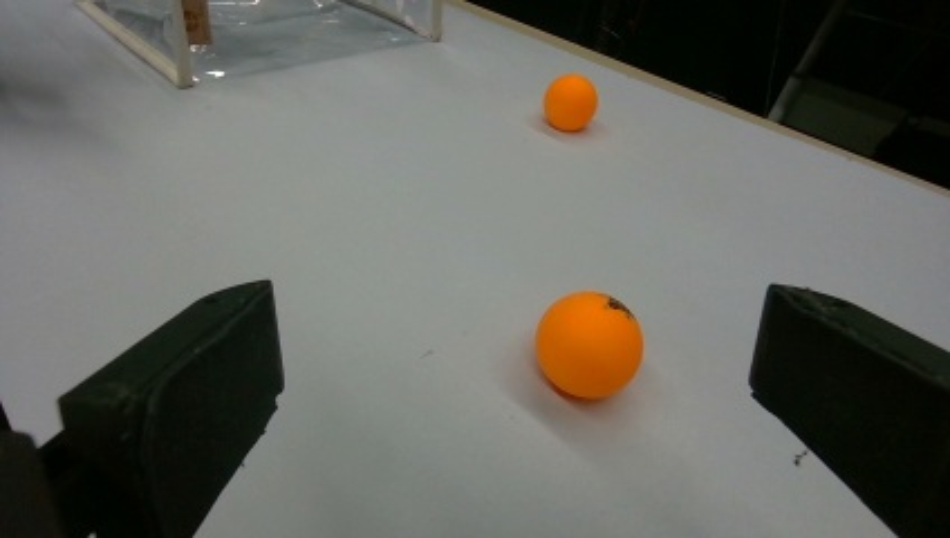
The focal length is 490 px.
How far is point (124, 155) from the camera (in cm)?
27.2
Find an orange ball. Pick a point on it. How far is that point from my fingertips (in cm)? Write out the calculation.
Where the fingertips would meet: pixel (512, 297), depth ≈ 11.2 cm
Orange ball: pixel (588, 339), depth ≈ 16.9 cm
Forward = object depth - fingertip depth = 16.9 - 11.2 = 5.7 cm
Right of the fingertips ≈ 3.1 cm
Down from the fingertips ≈ 1.8 cm
Total distance = sqrt(forward^2 + right^2 + down^2) = sqrt(5.7^2 + 3.1^2 + 1.8^2) = 6.7 cm
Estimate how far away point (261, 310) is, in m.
0.08
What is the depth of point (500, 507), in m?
0.15
